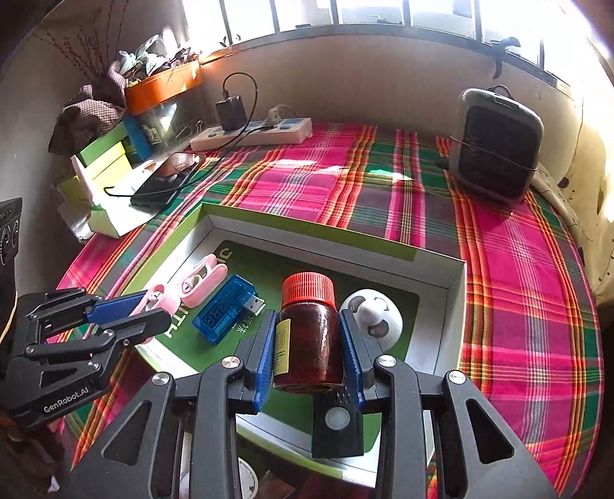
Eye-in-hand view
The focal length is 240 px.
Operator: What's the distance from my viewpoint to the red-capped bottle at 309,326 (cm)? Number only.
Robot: 10.0
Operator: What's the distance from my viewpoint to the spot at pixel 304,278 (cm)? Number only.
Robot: 11.9
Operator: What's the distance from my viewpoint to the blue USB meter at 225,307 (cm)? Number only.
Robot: 16.4
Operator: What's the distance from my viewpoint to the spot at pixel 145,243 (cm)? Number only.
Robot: 25.3
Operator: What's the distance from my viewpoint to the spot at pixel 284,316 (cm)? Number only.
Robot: 10.8
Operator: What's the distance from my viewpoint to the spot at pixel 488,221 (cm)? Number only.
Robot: 20.6
